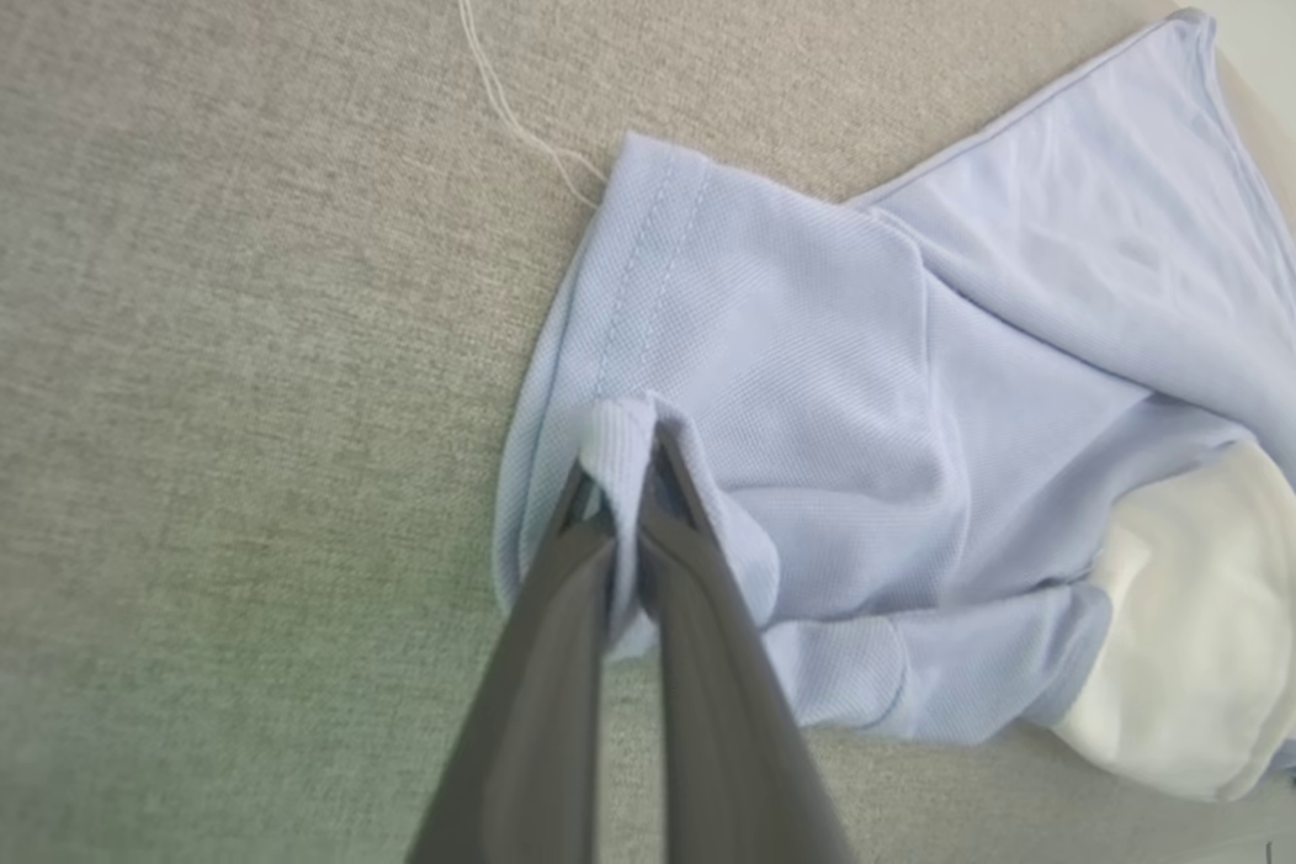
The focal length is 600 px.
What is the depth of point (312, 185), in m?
0.107
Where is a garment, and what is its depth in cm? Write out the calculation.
Position in the image: (938, 356)
Opposite edges: (875, 190), (995, 730)
Size in pixels = √((995 − 875)² + (730 − 190)²) = 553 px
True size ≈ 15.4 cm
Depth = focal length × true size / size in pixels = 600 × 15.4 / 553 = 16.7 cm
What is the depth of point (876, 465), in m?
0.152
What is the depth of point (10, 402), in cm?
8.8
